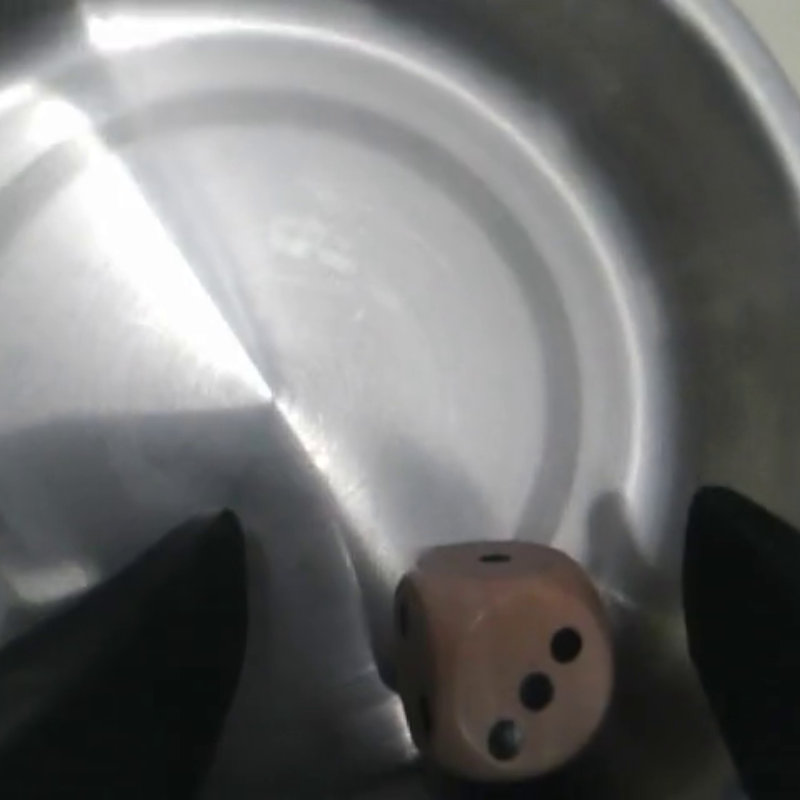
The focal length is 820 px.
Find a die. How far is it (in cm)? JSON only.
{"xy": [505, 665], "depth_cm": 12.0}
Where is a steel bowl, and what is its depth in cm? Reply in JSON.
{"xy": [390, 279], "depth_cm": 15.5}
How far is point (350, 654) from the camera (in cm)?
14.5
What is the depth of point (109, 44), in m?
0.14
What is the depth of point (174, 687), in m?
0.09
